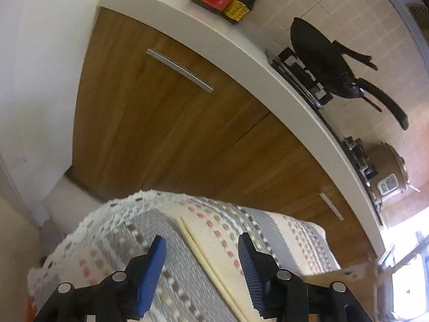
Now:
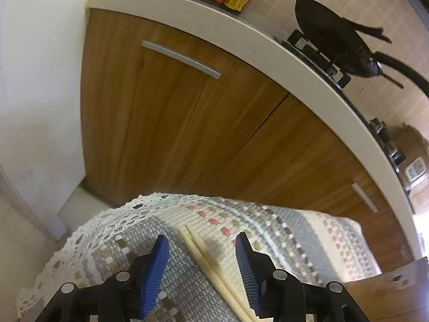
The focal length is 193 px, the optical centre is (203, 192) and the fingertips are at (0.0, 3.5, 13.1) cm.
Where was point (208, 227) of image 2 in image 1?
[198, 220]
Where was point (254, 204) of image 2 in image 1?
[231, 204]
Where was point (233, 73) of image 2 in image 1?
[224, 88]
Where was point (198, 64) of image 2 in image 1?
[194, 77]
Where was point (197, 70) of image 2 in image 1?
[192, 82]
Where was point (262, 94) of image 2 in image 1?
[247, 109]
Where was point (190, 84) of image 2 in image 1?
[184, 93]
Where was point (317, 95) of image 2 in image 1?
[295, 116]
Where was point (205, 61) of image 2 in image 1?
[200, 75]
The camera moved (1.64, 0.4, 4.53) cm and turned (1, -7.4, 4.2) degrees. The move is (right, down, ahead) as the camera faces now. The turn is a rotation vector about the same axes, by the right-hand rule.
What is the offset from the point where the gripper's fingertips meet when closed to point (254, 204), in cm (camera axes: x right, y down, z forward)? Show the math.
Match in image 1: (231, 204)
Lens distortion: small
Corrected for the turn = (231, 204) rotated by (-1, 7.4, -4.2) degrees = (258, 205)
Parallax in x = 258 - 254 = 4 px, too small to triangulate
Depth by eye: about 18.3 cm
Right of the camera: about 5.0 cm
Down from the camera: about 1.2 cm
Offset = (right, down, depth) - fingertips = (5.0, 1.2, 18.3) - (0.0, 3.5, 13.1) = (5.0, -2.3, 5.2) cm
Would closing now pinch that exact spot? no
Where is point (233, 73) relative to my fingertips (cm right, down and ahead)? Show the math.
Match in image 1: (224, 88)
Lens distortion: too large to triangulate
Depth by eye: about 25.2 cm
Right of the camera: about 4.6 cm
Down from the camera: about -18.1 cm
Offset = (right, down, depth) - fingertips = (4.6, -18.1, 25.2) - (0.0, 3.5, 13.1) = (4.6, -21.6, 12.1) cm
Would closing now pinch that exact spot? no
